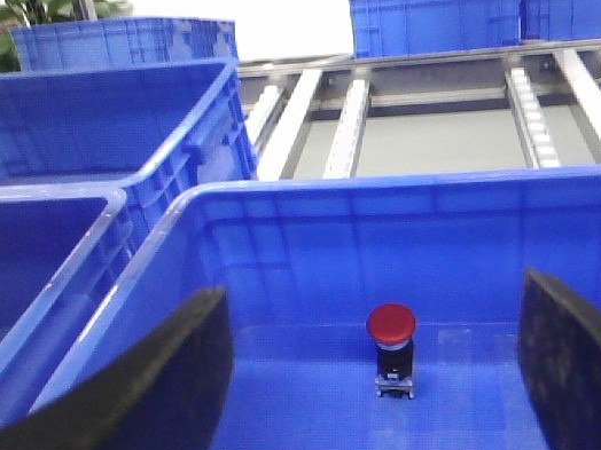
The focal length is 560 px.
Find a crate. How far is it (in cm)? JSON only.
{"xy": [471, 17], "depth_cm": 128.3}
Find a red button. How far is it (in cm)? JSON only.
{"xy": [392, 323], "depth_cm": 42.7}
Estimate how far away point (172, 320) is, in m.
0.098
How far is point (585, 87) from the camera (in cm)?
87.2
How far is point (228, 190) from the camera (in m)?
0.460
